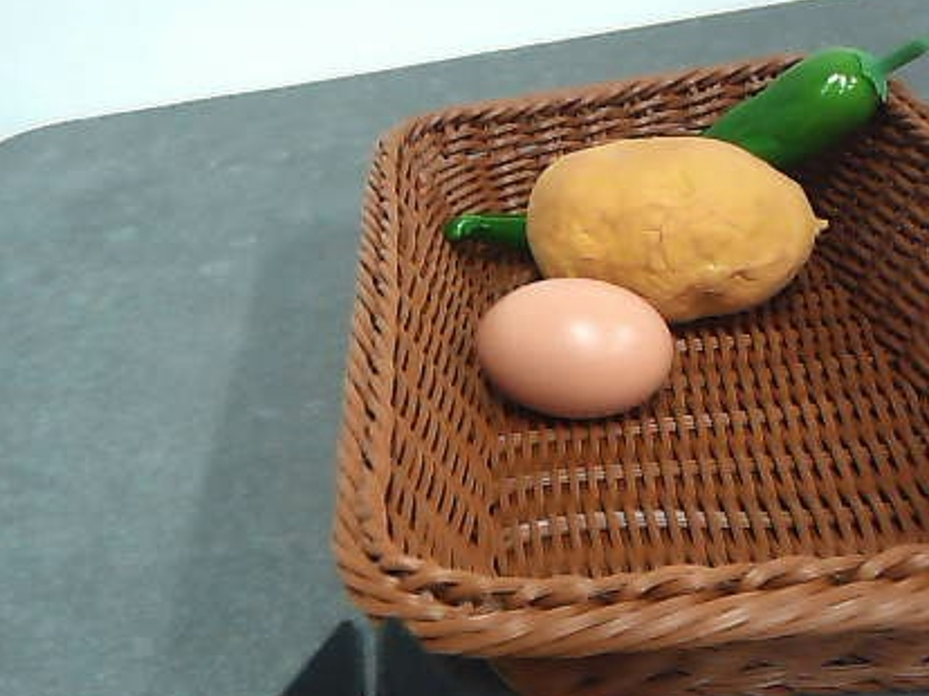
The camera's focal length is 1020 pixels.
<question>With x set to the egg seen at (577,346)'s center column, would img[:, :x] contain the green pepper seen at (804,102)'s center?
1. yes
2. no</question>
<answer>2. no</answer>
<question>If you cut the photo vertically between the egg seen at (577,346) and the green pepper seen at (804,102), would the green pepper seen at (804,102) be on the right-hand piece?
1. yes
2. no</question>
<answer>1. yes</answer>
